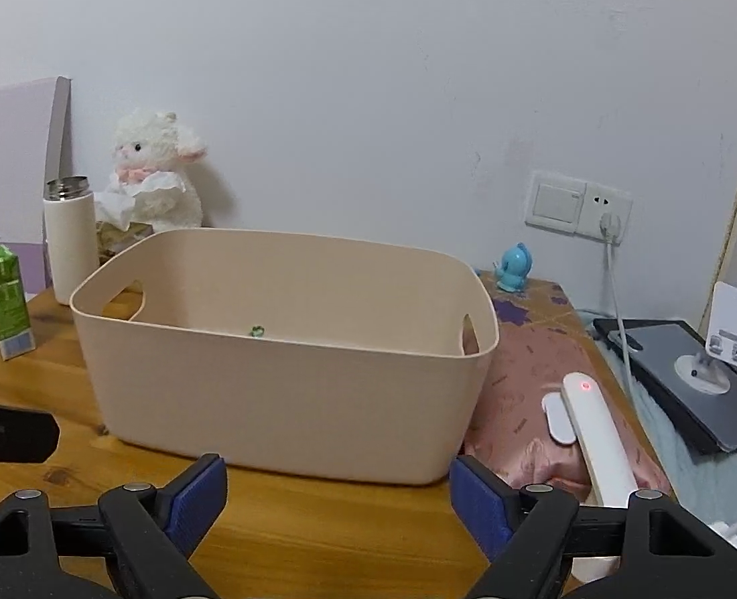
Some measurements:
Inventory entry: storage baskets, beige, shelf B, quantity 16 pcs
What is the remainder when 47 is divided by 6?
5
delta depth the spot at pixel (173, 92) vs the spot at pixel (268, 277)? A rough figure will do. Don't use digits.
twenty-four centimetres
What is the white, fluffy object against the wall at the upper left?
A stuffed toy animal
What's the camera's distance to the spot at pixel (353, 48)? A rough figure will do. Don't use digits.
sixty-eight centimetres
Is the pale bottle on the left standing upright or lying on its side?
Standing upright
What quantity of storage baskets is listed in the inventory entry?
16 pcs
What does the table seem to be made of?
It seems to be made of wood.
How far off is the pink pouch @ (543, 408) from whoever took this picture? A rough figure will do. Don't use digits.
thirty-five centimetres
